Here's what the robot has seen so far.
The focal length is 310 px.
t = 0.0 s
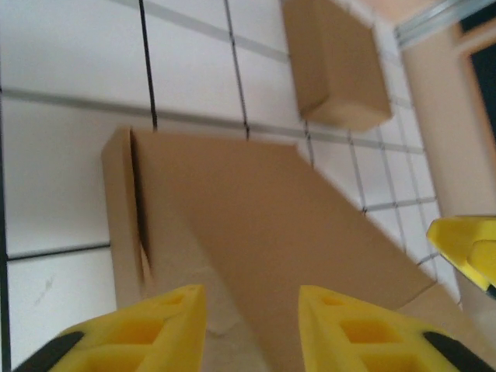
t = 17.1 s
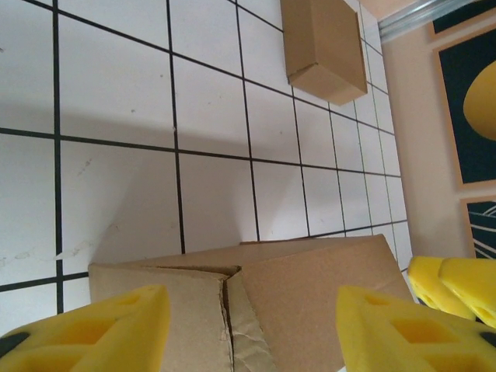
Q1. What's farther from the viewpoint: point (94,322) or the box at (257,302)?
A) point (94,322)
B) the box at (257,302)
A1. B

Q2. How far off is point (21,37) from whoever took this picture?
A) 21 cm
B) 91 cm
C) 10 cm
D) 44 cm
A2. A

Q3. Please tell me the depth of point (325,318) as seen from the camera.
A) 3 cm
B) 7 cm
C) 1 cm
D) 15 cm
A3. D

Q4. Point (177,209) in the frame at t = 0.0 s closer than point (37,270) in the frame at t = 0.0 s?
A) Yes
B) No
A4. A

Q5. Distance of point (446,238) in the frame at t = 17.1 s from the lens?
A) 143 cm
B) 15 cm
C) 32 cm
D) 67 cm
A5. D

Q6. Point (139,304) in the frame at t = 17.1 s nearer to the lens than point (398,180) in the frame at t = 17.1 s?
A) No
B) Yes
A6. B

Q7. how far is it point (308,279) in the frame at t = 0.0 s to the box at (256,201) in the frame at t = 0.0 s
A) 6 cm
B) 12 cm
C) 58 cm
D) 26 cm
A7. A

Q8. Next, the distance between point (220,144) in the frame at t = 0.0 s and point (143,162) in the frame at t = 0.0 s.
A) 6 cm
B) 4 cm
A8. A

